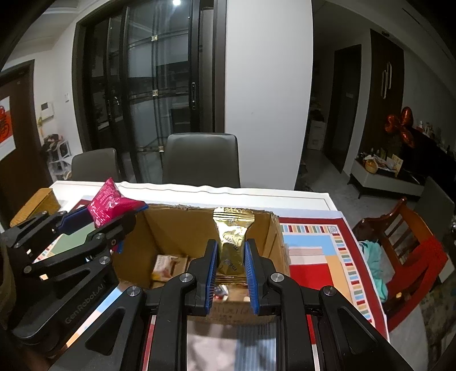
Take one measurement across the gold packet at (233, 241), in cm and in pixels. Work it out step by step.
True size ≈ 4.8 cm
Opposite edges: (233, 208), (233, 275)
Size in the image = 275 - 208 = 67 px
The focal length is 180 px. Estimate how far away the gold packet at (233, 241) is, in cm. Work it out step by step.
Distance = focal length * true size / size in the image = 180 * 4.8 / 67 = 12.9 cm
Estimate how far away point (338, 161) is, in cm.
245.9
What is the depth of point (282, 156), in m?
1.268
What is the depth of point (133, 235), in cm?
25.0
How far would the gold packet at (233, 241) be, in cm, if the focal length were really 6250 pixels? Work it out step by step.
Distance = focal length * true size / size in the image = 6250 * 4.8 / 67 = 447.8 cm
